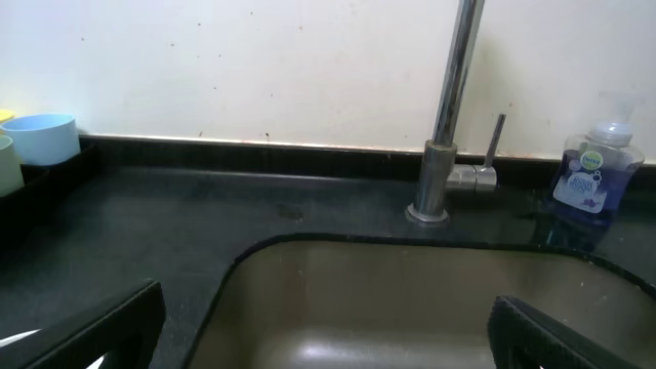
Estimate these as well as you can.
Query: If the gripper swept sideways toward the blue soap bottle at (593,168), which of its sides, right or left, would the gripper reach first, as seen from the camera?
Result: left
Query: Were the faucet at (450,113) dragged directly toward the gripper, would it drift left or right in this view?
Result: left
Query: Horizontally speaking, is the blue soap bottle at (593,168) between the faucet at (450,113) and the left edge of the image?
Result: no
